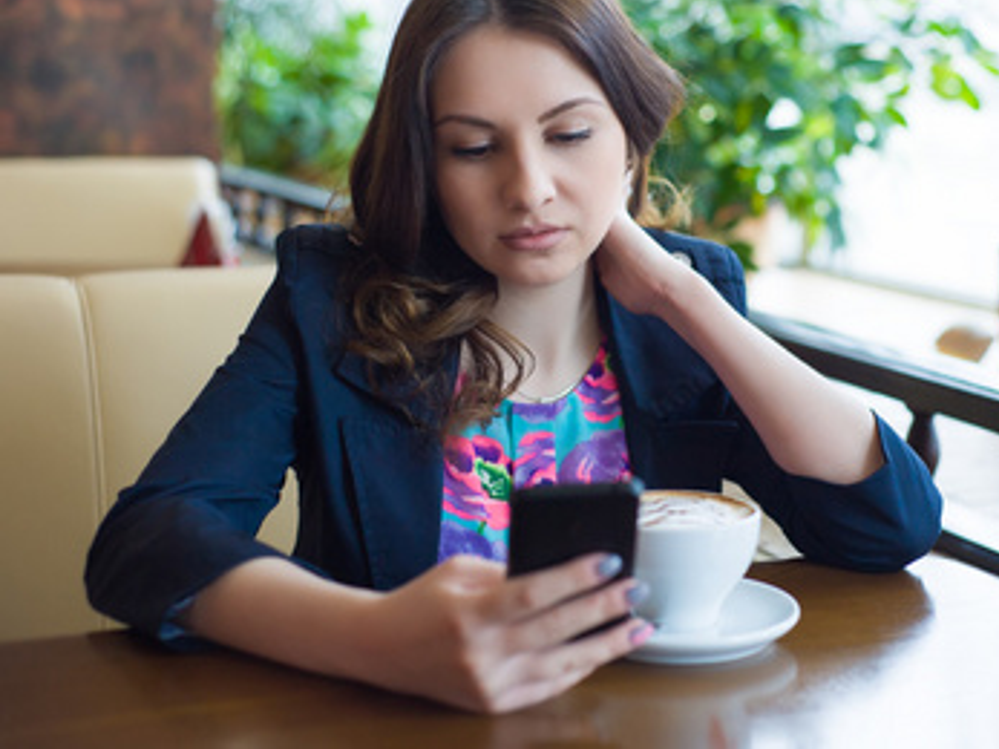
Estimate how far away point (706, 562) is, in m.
1.01
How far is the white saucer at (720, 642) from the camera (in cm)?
101.1
